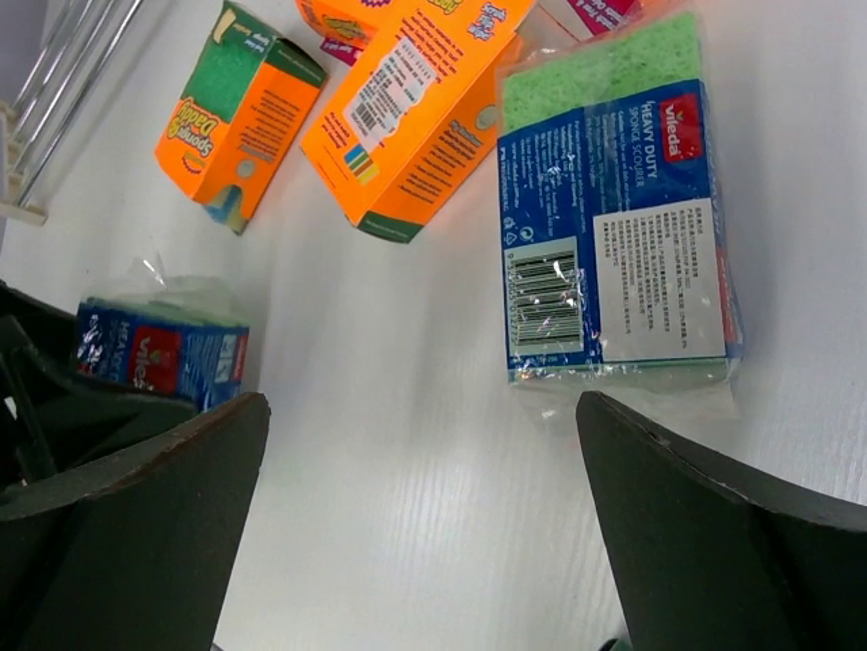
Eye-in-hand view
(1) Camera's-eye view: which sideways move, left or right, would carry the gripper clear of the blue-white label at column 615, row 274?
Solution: left
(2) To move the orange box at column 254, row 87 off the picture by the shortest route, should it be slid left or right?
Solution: left
